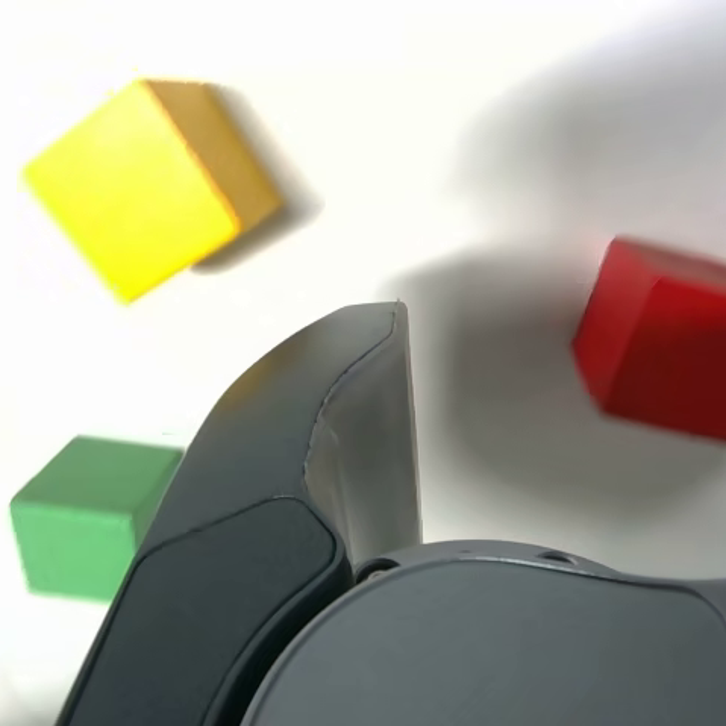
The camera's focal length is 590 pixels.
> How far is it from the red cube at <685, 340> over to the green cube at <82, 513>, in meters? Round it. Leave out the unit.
0.18
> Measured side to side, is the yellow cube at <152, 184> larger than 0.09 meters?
no
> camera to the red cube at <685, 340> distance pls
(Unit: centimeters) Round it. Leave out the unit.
15
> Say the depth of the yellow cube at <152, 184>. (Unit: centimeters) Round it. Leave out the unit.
14
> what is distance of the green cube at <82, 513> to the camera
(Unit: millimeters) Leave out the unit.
184
